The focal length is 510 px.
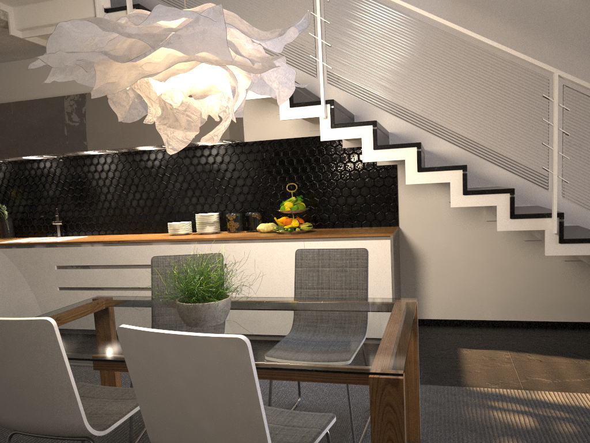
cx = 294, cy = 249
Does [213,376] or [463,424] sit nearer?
[213,376]

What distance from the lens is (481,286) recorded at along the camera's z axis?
4.34 meters

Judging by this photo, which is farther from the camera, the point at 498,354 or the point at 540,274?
the point at 540,274

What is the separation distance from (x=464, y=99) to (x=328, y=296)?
1.59 metres

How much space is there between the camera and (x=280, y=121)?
4.62 meters

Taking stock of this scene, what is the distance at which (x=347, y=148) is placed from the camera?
448cm

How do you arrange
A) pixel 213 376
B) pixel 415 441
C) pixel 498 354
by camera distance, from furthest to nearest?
pixel 498 354
pixel 415 441
pixel 213 376

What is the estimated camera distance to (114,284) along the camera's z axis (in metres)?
4.61

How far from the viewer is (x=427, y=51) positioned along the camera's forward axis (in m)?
3.33

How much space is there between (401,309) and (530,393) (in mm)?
1302

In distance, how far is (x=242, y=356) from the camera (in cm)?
128

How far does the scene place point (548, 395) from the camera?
2.94 metres

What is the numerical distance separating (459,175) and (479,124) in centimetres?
35

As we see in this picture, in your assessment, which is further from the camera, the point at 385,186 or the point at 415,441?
the point at 385,186

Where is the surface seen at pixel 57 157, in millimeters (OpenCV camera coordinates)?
(-2435, -946, 5228)

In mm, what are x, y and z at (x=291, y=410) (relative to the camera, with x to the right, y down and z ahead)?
(-12, 597, 1891)

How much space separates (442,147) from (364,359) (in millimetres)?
3071

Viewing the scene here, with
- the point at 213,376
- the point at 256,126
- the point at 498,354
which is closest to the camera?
the point at 213,376

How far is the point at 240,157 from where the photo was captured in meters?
4.75

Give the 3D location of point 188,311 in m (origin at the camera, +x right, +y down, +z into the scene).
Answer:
(-0.44, 0.26, 2.10)

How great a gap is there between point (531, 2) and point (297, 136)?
2.13 metres

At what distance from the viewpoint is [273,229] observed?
14.7 feet

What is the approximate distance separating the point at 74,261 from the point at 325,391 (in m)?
2.80
